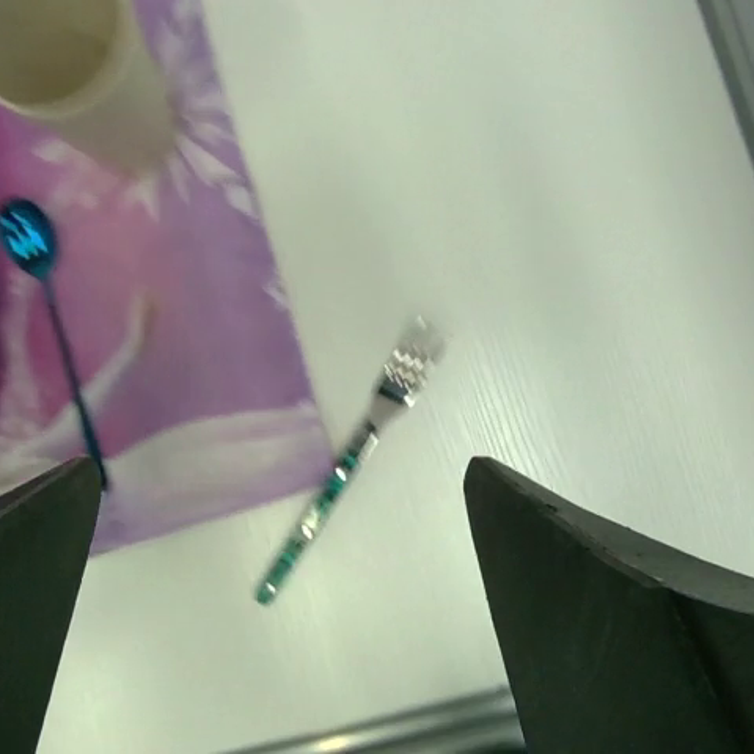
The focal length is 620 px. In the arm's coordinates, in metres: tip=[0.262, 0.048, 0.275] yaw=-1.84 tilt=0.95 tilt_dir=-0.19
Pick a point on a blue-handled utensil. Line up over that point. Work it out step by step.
Blue-handled utensil: pixel (24, 228)
Where the gripper would land: (330, 441)
Gap right in the picture ≈ -0.204 m
Gap up in the picture ≈ 0.141 m
Picture right, in the arm's axes = (cos(yaw), sin(yaw)) = (cos(-1.84), sin(-1.84)) = (-0.266, -0.964)
Picture up, in the arm's axes = (-sin(yaw), cos(yaw)) = (0.964, -0.266)
Move = gap right × picture right + gap up × picture up = -0.204 × (-0.266, -0.964) + 0.141 × (0.964, -0.266) = (0.190, 0.159) m
New position = tip + move = (0.262, 0.048) + (0.190, 0.159) = (0.452, 0.207) m
Length of the move = √(0.190² + 0.159²) = 0.248 m
Lined up already (within 0.02 m)? 0.248 ≥ 0.02, so no
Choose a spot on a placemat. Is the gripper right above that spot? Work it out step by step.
Placemat: pixel (172, 291)
Where the gripper would land: (330, 441)
Gap right in the picture ≈ -0.108 m
Gap up in the picture ≈ 0.101 m
Picture right, in the arm's axes = (cos(yaw), sin(yaw)) = (cos(-1.84), sin(-1.84)) = (-0.266, -0.964)
Picture up, in the arm's axes = (-sin(yaw), cos(yaw)) = (0.964, -0.266)
Move = gap right × picture right + gap up × picture up = -0.108 × (-0.266, -0.964) + 0.101 × (0.964, -0.266) = (0.126, 0.077) m
New position = tip + move = (0.262, 0.048) + (0.126, 0.077) = (0.388, 0.125) m
Length of the move = √(0.126² + 0.077²) = 0.148 m
Lined up (within 0.02 m)? 0.148 ≥ 0.02, so no
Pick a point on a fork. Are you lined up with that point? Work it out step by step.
Fork: pixel (406, 373)
Where the gripper would land: (330, 441)
Gap right in the picture ≈ 0.049 m
Gap up in the picture ≈ 0.045 m
Picture right, in the arm's axes = (cos(yaw), sin(yaw)) = (cos(-1.84), sin(-1.84)) = (-0.266, -0.964)
Picture up, in the arm's axes = (-sin(yaw), cos(yaw)) = (0.964, -0.266)
Move = gap right × picture right + gap up × picture up = 0.049 × (-0.266, -0.964) + 0.045 × (0.964, -0.266) = (0.030, -0.059) m
New position = tip + move = (0.262, 0.048) + (0.030, -0.059) = (0.292, -0.011) m
Length of the move = √(0.030² + (-0.059)²) = 0.066 m
Lined up (within 0.02 m)? 0.066 ≥ 0.02, so no
